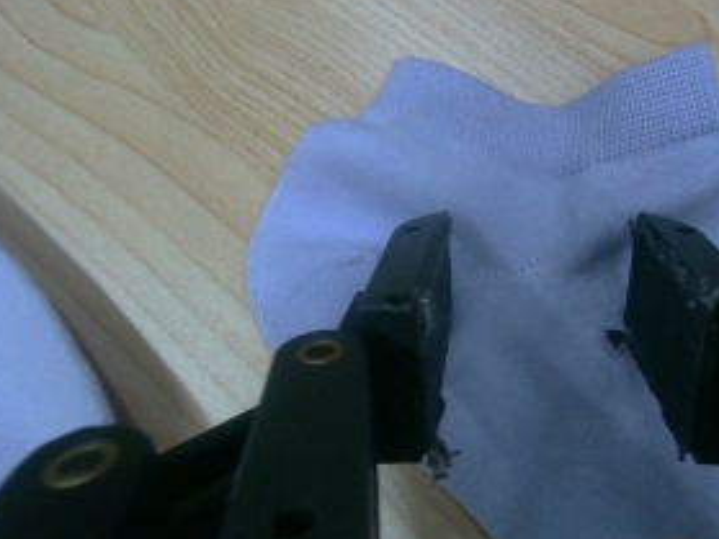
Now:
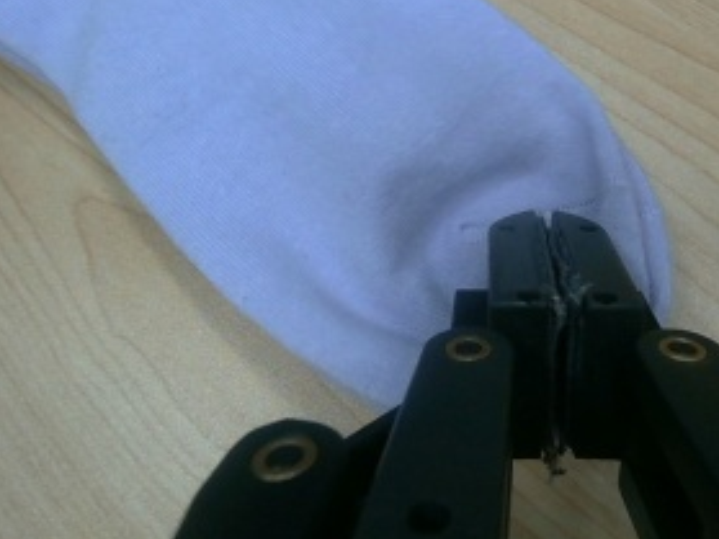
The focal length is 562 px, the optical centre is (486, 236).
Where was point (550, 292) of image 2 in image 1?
on the gripper
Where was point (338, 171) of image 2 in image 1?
out of view
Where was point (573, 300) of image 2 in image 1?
on the gripper
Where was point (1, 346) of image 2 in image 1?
out of view
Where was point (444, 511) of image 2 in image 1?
on the gripper
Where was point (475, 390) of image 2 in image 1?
on the gripper
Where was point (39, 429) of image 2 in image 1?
out of view
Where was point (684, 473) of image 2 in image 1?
on the gripper
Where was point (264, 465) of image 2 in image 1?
on the gripper
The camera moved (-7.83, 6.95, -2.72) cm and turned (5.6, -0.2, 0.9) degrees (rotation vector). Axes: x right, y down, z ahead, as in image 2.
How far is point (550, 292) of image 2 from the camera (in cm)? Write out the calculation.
Same point in image 1: it moves with the camera, so can't triangulate
Estimated depth ≈ 7.8 cm
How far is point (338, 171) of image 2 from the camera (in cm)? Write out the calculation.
Same point in image 1: out of view, so can't triangulate
Estimated depth ≈ 10.1 cm
